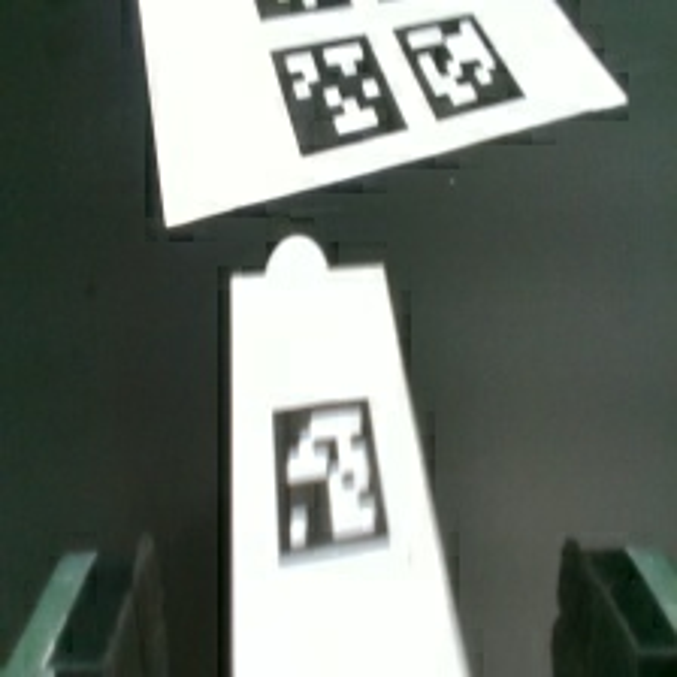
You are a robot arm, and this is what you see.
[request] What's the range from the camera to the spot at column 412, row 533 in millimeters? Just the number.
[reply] 86
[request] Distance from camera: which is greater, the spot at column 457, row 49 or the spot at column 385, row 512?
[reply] spot at column 457, row 49
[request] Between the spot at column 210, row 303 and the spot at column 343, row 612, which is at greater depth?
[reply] spot at column 210, row 303
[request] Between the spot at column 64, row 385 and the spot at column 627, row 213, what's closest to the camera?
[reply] spot at column 64, row 385
